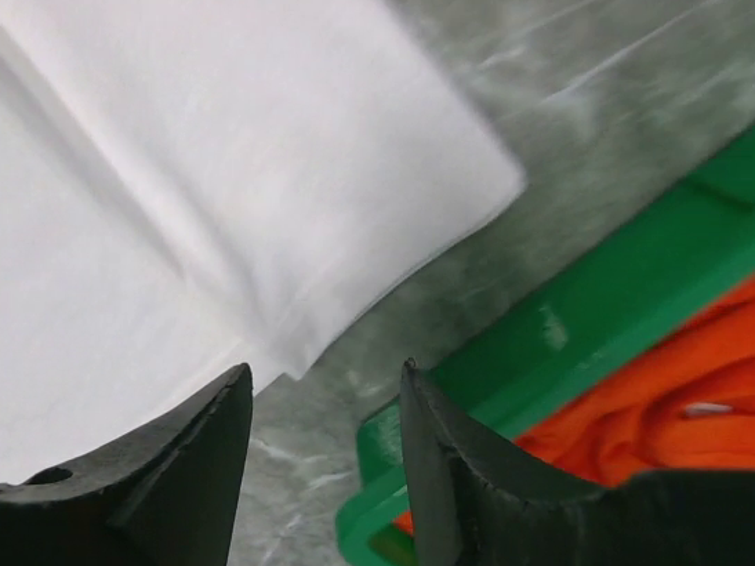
(1) Someone facing the camera is told to glance toward the green bin at [609, 314]. With 12 o'clock straight ahead, should they glance nearer 3 o'clock or 9 o'clock?
Solution: 9 o'clock.
(2) Does the part of the green bin at [609, 314] lie within pixel columns 0 to width / 2?
Solution: No.
(3) Of the two sideways gaps around the orange t-shirt at [665, 395], is the gap to the left border the smaller one?
Solution: No.
